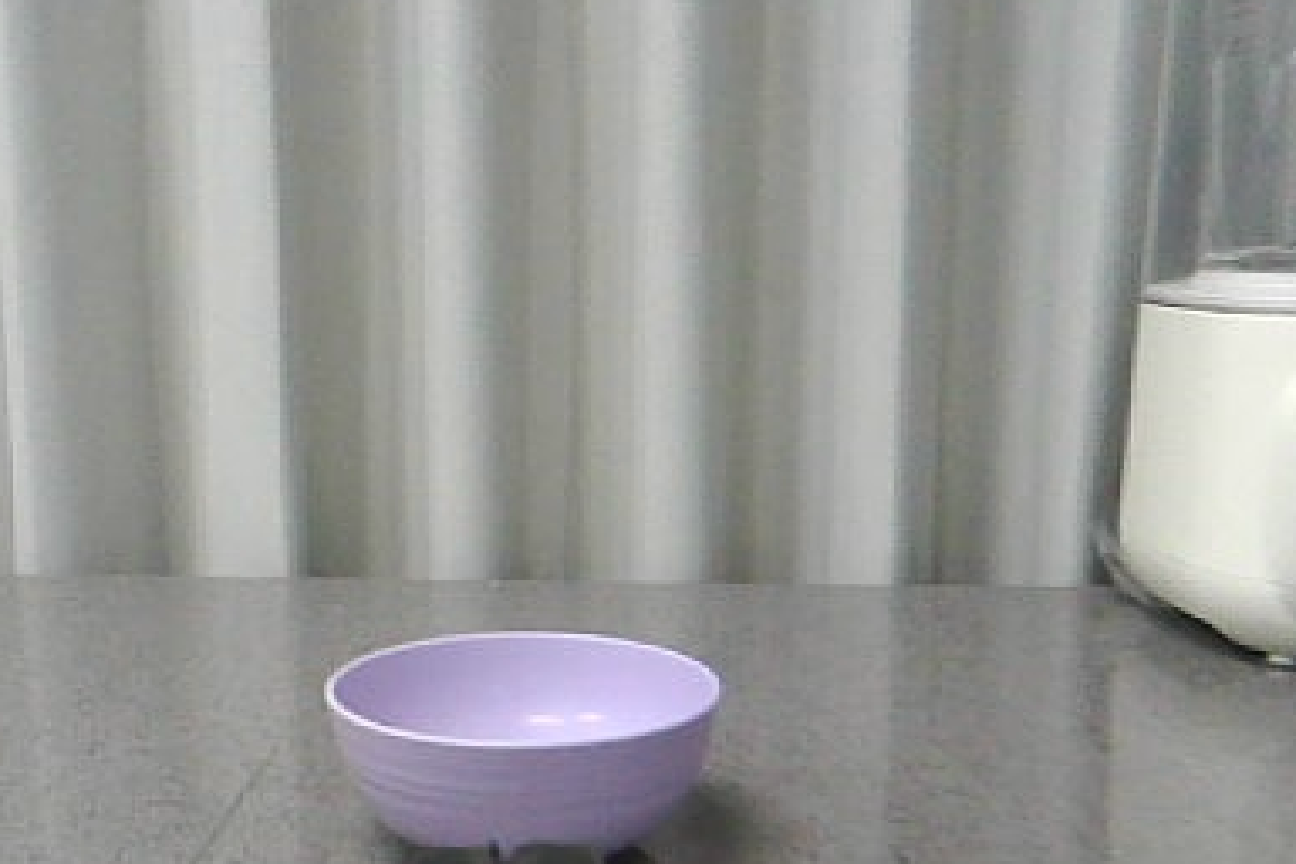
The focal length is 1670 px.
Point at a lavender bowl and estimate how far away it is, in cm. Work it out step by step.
Location: (514, 771)
Endpoints: (339, 740), (707, 740)
Span in the image = 707 − 339 = 368 px
Physical span ≈ 11.6 cm
Depth = focal length × physical span / span in the image = 1670 × 11.6 / 368 = 52.6 cm
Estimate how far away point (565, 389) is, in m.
0.992
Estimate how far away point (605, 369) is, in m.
0.980
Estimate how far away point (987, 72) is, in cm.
93.7
